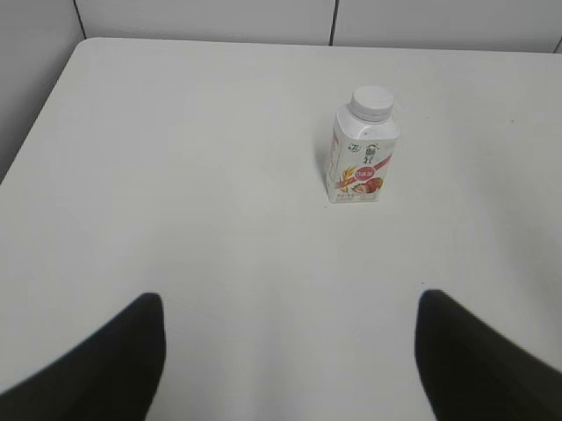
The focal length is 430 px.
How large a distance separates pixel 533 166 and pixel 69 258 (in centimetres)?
49.2

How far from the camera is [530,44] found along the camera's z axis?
2.237 ft

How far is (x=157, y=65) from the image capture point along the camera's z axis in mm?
601

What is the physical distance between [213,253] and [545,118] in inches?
18.06

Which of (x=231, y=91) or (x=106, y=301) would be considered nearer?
(x=106, y=301)

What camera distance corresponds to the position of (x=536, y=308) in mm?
375

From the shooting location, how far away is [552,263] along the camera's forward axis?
0.407 metres

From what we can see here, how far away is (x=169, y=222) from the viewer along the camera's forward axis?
1.352ft

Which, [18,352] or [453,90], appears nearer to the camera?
[18,352]

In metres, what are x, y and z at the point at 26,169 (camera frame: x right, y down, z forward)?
(-0.261, -0.027, 0.447)

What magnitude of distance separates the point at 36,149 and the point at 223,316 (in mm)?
287

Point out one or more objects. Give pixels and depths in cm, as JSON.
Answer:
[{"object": "bottle", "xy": [362, 157], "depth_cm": 38.0}]

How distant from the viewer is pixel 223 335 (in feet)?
1.119

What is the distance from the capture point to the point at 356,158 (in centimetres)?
38.0

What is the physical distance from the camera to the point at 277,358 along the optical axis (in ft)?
1.091

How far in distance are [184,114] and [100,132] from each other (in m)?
0.098

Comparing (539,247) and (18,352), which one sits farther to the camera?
(539,247)

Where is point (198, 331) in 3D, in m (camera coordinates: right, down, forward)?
(-0.066, 0.107, 0.342)
